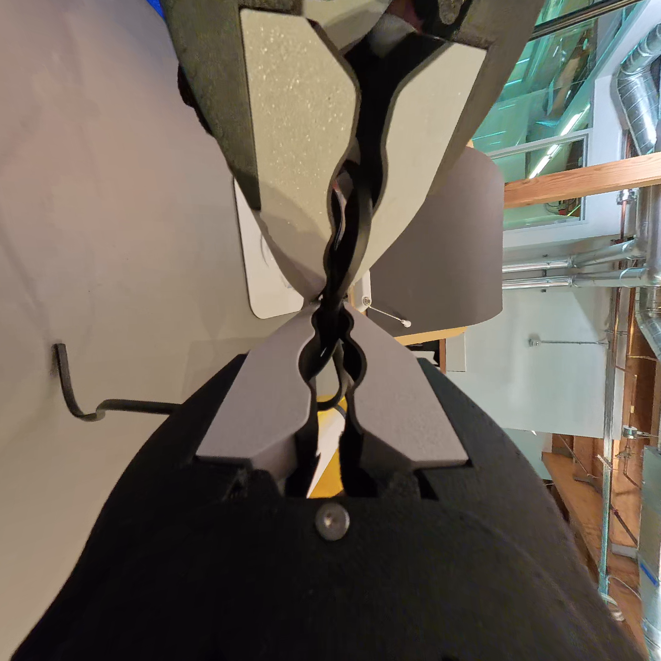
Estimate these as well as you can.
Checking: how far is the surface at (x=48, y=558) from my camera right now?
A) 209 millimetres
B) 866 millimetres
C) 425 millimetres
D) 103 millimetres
A
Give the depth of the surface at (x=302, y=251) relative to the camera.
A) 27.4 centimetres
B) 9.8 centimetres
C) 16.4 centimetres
B
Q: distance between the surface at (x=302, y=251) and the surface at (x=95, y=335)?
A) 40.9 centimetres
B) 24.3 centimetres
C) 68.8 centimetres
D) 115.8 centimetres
B
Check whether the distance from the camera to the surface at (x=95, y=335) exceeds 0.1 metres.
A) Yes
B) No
A
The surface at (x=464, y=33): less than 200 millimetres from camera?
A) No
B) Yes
B
